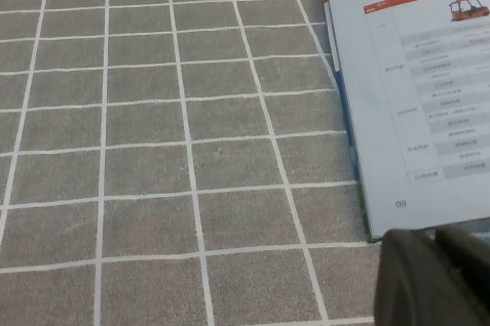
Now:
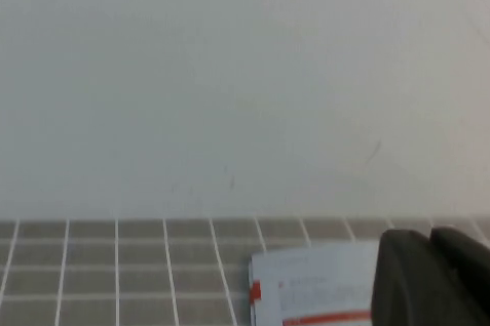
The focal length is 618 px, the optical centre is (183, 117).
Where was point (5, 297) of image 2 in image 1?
[47, 10]
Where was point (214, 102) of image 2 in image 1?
out of view
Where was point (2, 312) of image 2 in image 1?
[45, 22]
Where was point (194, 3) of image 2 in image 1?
out of view
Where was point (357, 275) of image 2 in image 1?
out of view
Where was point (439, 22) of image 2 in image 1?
out of view
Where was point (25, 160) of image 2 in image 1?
out of view
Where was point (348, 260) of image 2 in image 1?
out of view
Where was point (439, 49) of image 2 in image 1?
out of view
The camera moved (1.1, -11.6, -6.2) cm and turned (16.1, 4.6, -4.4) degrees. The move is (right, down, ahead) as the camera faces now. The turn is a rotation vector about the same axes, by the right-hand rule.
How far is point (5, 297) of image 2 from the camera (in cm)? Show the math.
In image 1: (47, 10)
Lens distortion: small
Without the rotation = (47, 10) rotated by (-16.1, -4.6, 4.4) degrees = (-2, 172)
Parallax in y = 172 - 297 = -125 px
Pixels from centre = 172 - 117 = 55 px
Depth = (focal length * move down - pixels from centre * move ahead) / parallax = (618 * (-11.6) - 55 * (-6.2)) / (-125) = (-7168.8 - (-341)) / (-125) = -6827.8 / (-125) = 54.6 cm
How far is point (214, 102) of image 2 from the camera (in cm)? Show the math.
In image 1: out of view, so can't triangulate
Estimated depth: about 62.3 cm
